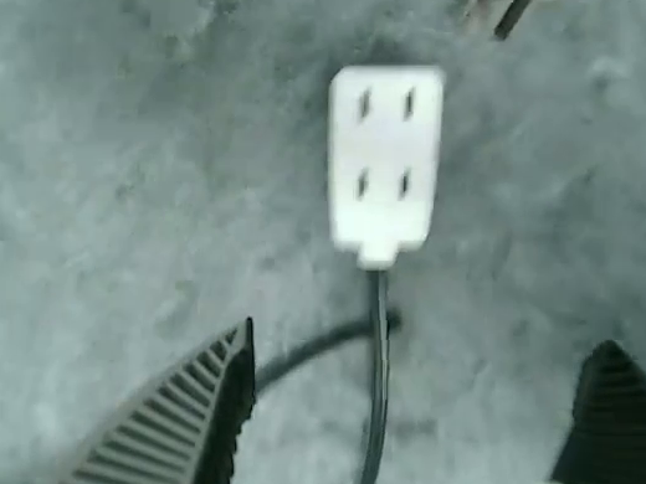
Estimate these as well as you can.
Input: Which is closest to the camera between pixel (62, 438) and pixel (297, 232)?
Output: pixel (297, 232)
Input: depth of pixel (78, 246)
[cm]
Output: 20.0cm
Input: From the camera, how far is pixel (514, 121)? [cm]
Output: 17.6cm
Input: How far back from the lens is pixel (383, 258)? [cm]
Output: 17.5cm
Input: Distance of pixel (513, 266) from the lens? [cm]
Output: 18.7cm
Input: Where along the depth axis is pixel (645, 98), counting from the camera? [cm]
Output: 17.0cm
Input: How far is it from pixel (514, 121) over to pixel (297, 232)? [cm]
Output: 7.8cm
